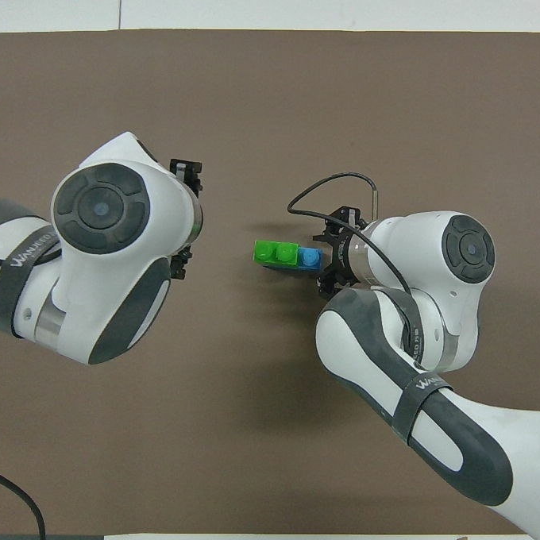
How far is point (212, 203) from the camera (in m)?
0.874
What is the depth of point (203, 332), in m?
0.846
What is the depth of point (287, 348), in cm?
84.6
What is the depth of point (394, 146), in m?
0.881
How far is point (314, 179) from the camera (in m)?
0.870
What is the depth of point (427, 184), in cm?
87.6
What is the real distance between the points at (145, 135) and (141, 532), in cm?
61.3
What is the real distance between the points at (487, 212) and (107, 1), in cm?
72.0
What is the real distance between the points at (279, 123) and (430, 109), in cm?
24.6
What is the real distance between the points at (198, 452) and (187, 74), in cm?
60.1
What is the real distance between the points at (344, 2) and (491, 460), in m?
0.776
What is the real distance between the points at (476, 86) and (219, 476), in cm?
73.2
